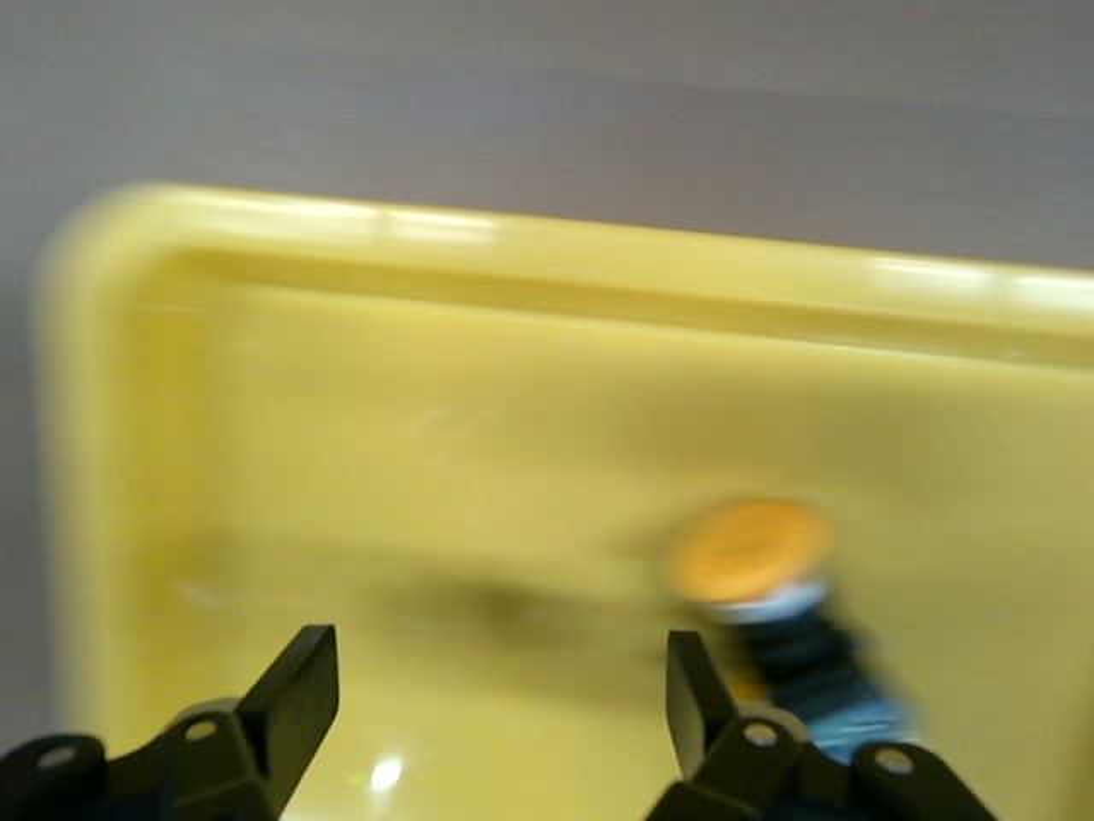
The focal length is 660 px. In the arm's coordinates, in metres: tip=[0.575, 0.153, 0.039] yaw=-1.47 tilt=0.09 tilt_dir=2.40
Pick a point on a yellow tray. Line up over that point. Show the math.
Yellow tray: pixel (431, 431)
Going straight down, the gripper lands at: (525, 579)
Error right in the picture ≈ -0.027 m
Error up in the picture ≈ 0.048 m
Picture right, in the arm's axes = (cos(yaw), sin(yaw)) = (cos(-1.47), sin(-1.47)) = (0.101, -0.995)
Picture up, in the arm's axes = (-sin(yaw), cos(yaw)) = (0.995, 0.101)
Move = error right × picture right + error up × picture up = -0.027 × (0.101, -0.995) + 0.048 × (0.995, 0.101) = (0.045, 0.032) m
New position = tip + move = (0.575, 0.153) + (0.045, 0.032) = (0.620, 0.185) m
Length of the move = √(0.045² + 0.032²) = 0.055 m
Lined up before the move (within 0.02 m)? 0.055 ≥ 0.02, so no
